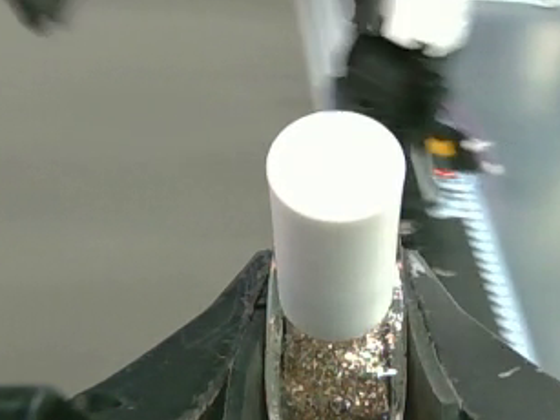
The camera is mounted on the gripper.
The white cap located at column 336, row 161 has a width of 15 mm.
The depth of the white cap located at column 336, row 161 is 82 mm.
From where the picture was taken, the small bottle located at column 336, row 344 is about 99 mm away.
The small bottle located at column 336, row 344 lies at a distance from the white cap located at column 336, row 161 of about 30 mm.
